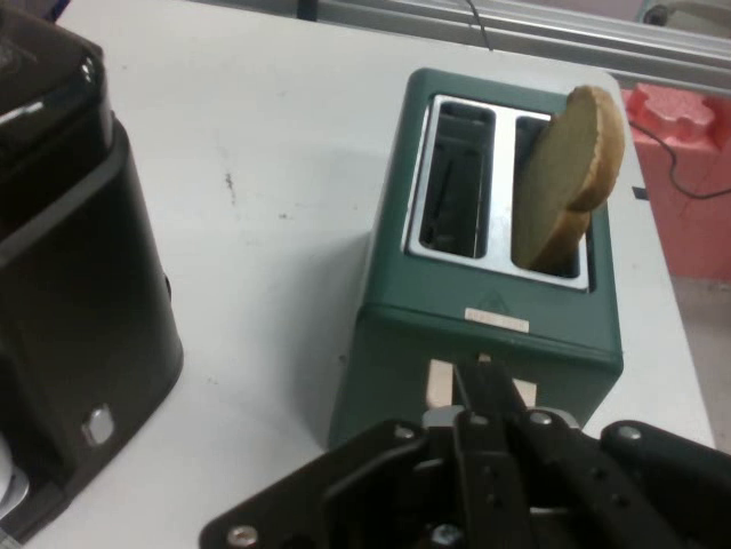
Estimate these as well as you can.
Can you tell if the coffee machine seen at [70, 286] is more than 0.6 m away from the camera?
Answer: No.
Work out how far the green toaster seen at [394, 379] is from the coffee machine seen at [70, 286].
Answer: 0.159 m.
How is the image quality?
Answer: Slightly soft and grainy
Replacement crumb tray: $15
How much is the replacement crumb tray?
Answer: The replacement crumb tray costs $15.
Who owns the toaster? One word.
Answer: Unknown
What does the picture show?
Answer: A robot gripper is in front of a green toaster with bread sticking out of one slot, on a white table beside a black appliance.
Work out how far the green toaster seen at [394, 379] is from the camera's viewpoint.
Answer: 0.351 m.
